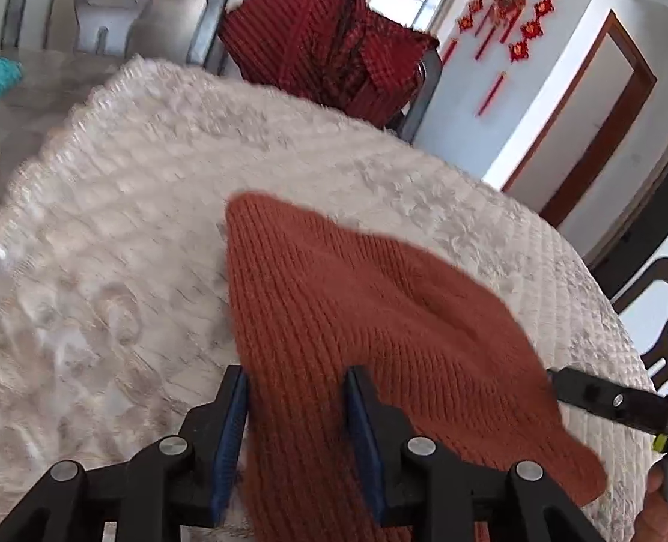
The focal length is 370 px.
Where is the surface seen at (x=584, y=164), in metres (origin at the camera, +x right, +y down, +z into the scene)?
(2.128, -0.880, 2.485)

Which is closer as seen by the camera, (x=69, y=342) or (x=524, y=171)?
(x=69, y=342)

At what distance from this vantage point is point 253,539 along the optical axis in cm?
10.7

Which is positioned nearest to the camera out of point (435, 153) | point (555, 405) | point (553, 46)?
point (555, 405)

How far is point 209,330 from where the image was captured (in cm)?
16.5

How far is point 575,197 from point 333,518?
10.832ft

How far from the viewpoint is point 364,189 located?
352 millimetres

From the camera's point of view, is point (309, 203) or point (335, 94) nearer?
point (309, 203)

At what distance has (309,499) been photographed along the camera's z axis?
0.306 ft

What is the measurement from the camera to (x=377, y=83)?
26.32 inches

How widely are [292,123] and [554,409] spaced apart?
375mm

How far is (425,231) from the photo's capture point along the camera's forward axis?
0.346 meters

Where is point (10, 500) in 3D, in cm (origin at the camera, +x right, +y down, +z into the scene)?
(-10.6, 7.9, 6.9)

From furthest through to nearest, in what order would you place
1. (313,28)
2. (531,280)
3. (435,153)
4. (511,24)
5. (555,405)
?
(435,153)
(511,24)
(313,28)
(531,280)
(555,405)

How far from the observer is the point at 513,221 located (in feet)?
1.733

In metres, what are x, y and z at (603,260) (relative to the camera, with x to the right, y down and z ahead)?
(2.336, -0.102, 2.563)

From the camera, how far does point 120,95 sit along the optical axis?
286 mm

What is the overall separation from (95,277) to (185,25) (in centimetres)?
55.7

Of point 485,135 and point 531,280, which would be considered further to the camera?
point 485,135

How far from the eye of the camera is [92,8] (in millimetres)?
388

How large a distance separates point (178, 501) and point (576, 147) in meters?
3.277

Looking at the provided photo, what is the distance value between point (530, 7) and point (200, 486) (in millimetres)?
3061

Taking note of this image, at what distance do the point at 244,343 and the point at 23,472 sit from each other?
0.327 feet
